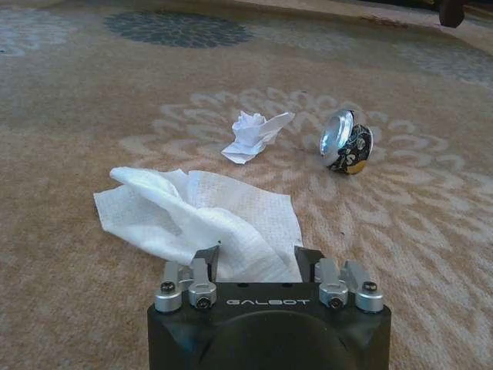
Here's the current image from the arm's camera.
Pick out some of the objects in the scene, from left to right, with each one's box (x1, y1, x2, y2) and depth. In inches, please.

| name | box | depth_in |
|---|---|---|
| crumpled white paper | [94, 167, 301, 282] | 9.6 |
| crumpled white paper | [221, 111, 295, 164] | 13.4 |
| crushed black can | [320, 109, 373, 174] | 12.2 |

